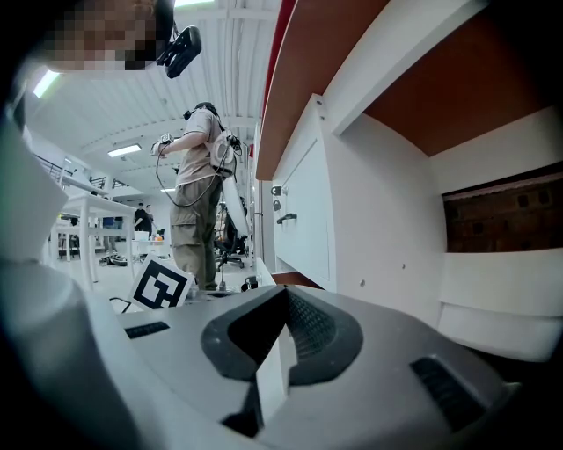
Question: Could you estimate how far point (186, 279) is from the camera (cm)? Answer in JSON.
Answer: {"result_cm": 13.1}

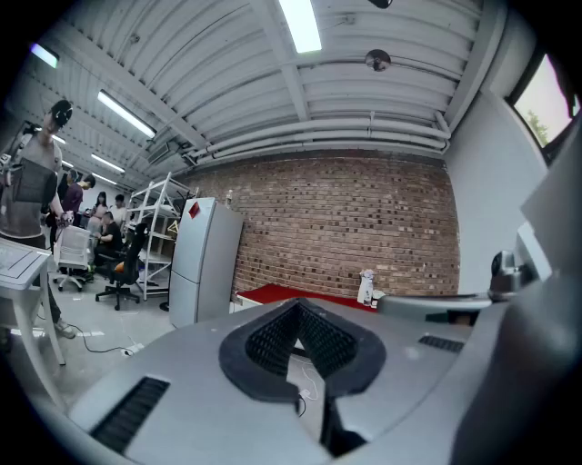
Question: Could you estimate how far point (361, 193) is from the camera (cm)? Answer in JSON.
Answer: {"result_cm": 142.2}

